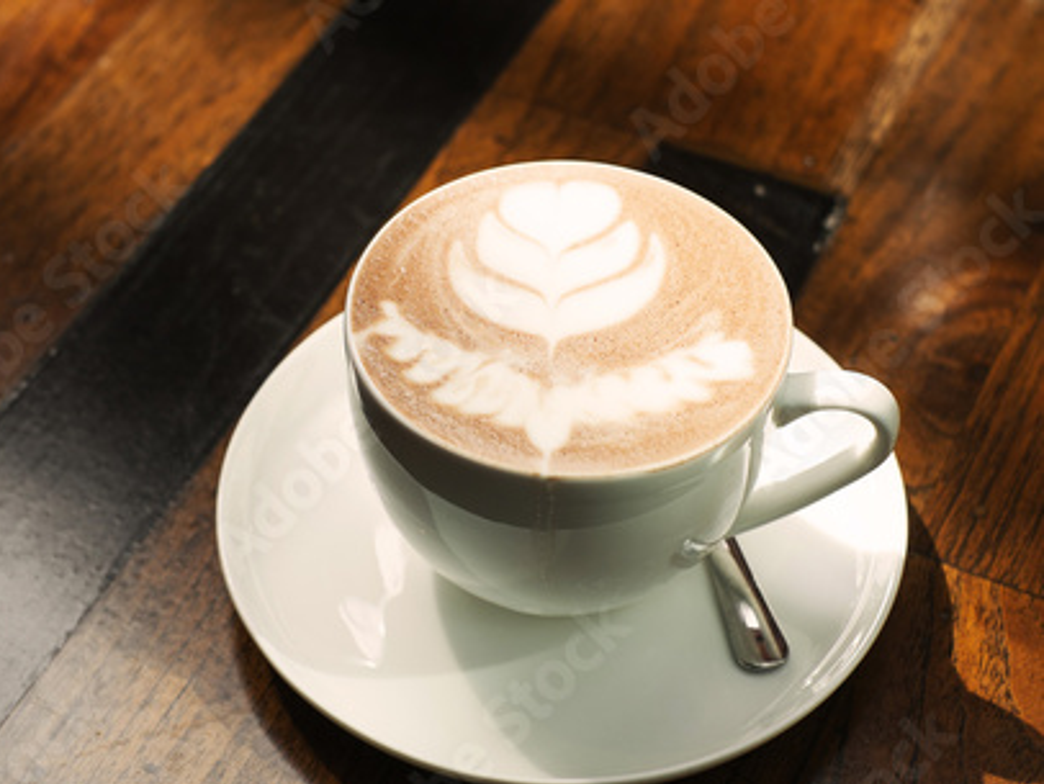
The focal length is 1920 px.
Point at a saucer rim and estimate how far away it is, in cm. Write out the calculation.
Position in the image: (561, 782)
Opposite edges: (222, 561), (860, 664)
Apparent size = sqrt((860 - 222)**2 + (664 - 561)**2) = 646 px
Real size ~ 14.2 cm
Distance from the camera = focal length * real size / apparent size = 1920 * 14.2 / 646 = 42.2 cm
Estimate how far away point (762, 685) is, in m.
0.409
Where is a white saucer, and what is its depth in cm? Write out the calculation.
Position in the image: (507, 659)
Opposite edges: (225, 561), (852, 669)
Apparent size = sqrt((852 - 225)**2 + (669 - 561)**2) = 636 px
Real size ~ 14.0 cm
Distance from the camera = focal length * real size / apparent size = 1920 * 14.0 / 636 = 42.3 cm
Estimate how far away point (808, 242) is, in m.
0.509
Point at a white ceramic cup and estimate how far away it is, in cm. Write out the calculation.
Position in the image: (603, 510)
Opposite edges: (392, 515), (885, 458)
Apparent size = sqrt((885 - 392)**2 + (515 - 458)**2) = 496 px
Real size ~ 10.1 cm
Distance from the camera = focal length * real size / apparent size = 1920 * 10.1 / 496 = 39.1 cm
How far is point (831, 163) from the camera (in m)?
0.530
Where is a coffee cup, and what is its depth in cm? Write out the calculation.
Position in the image: (582, 384)
Opposite edges: (345, 327), (885, 456)
Apparent size = sqrt((885 - 345)**2 + (456 - 327)**2) = 555 px
Real size ~ 11.4 cm
Distance from the camera = focal length * real size / apparent size = 1920 * 11.4 / 555 = 39.4 cm
